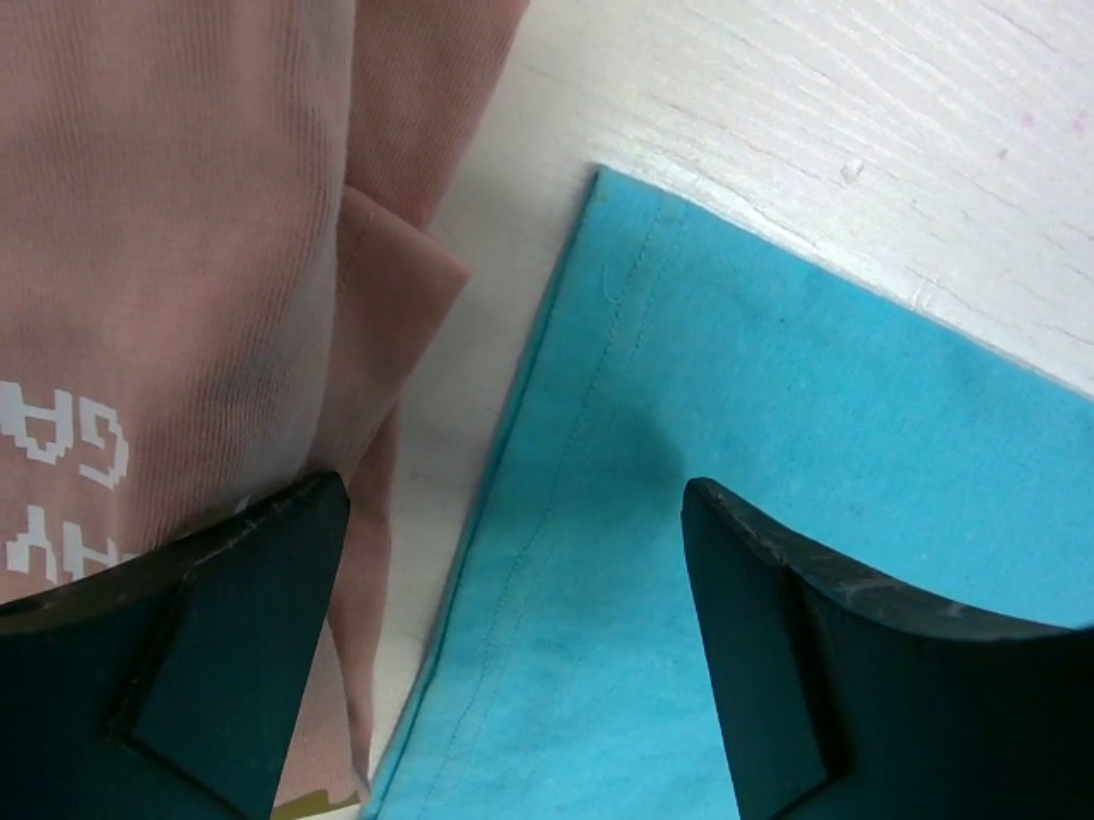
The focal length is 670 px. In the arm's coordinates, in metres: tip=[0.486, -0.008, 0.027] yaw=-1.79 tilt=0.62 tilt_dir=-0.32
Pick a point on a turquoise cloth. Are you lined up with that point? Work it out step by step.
Turquoise cloth: pixel (696, 351)
Going straight down, the gripper lands at: (508, 476)
Offset right in the picture ≈ 0.043 m
Offset up in the picture ≈ 0.030 m
Picture right, in the arm's axes = (cos(yaw), sin(yaw)) = (cos(-1.79), sin(-1.79)) = (-0.217, -0.976)
Picture up, in the arm's axes = (-sin(yaw), cos(yaw)) = (0.976, -0.217)
Move = offset right × picture right + offset up × picture up = 0.043 × (-0.217, -0.976) + 0.030 × (0.976, -0.217) = (0.020, -0.048) m
Target = tip + move = (0.486, -0.008) + (0.020, -0.048) = (0.506, -0.056) m
Distance to move = √(0.020² + (-0.048)²) = 0.052 m
Lined up (within 0.02 m)? 0.052 ≥ 0.02, so no
